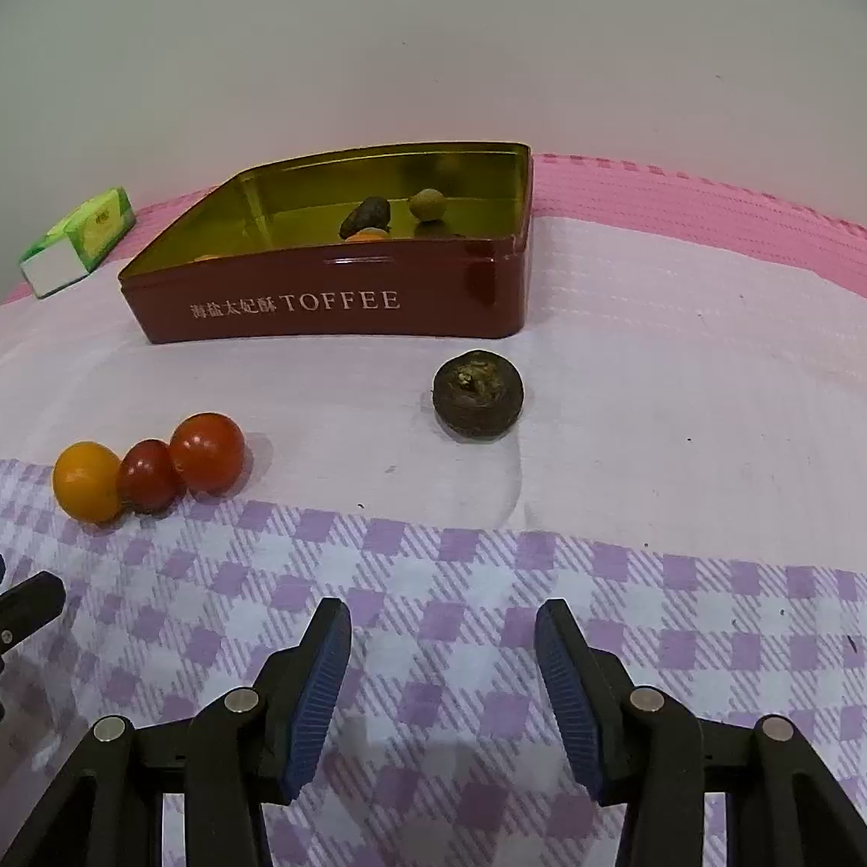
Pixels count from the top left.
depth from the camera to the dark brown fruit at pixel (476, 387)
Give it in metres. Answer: 0.163
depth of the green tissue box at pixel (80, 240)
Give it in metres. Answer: 0.324
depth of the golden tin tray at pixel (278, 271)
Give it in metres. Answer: 0.190
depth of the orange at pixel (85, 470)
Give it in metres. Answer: 0.150
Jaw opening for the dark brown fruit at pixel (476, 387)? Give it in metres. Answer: 0.033
